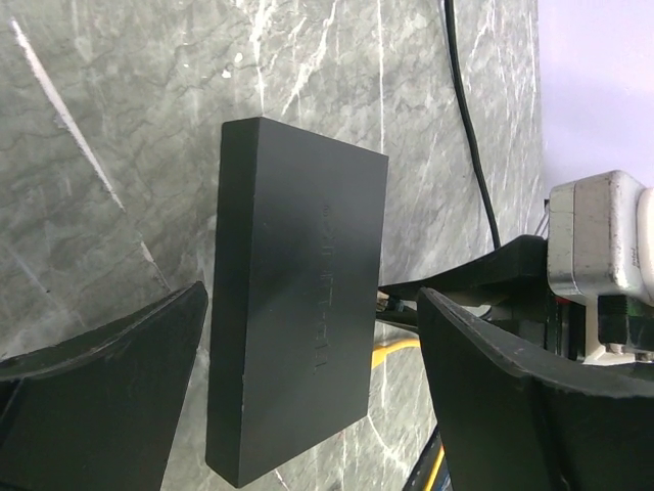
> Which one's nearer, the spot at pixel (x=458, y=32) or the spot at pixel (x=647, y=198)?
The spot at pixel (x=647, y=198) is closer to the camera.
> As seen in the photo, which lies farther from the camera: the spot at pixel (x=338, y=406) or the spot at pixel (x=61, y=25)?
The spot at pixel (x=338, y=406) is further.
> Compute the depth difference, the spot at pixel (x=631, y=90) minus the spot at pixel (x=94, y=267).
That's about 40.9 cm.
> Estimate, in the real 3D scene, the distance from the spot at pixel (x=631, y=90) to the spot at pixel (x=458, y=32).
Straight line: 37.2 cm.
> What is the Euclidean distance between the spot at pixel (x=69, y=77) and the spot at pixel (x=61, y=25)?
Around 1.6 cm, point to point.
> Let me know the depth of the spot at pixel (x=69, y=77).
The camera is 13.0 cm from the spot at pixel (x=69, y=77).
